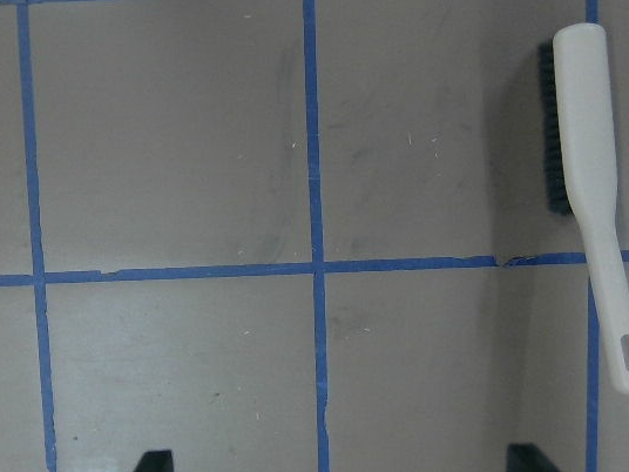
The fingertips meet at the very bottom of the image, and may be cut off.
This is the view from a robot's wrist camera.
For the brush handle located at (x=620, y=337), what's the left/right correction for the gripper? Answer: I'd say 22.2 centimetres to the right.
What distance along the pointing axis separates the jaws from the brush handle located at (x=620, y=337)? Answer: Something like 23.6 centimetres.
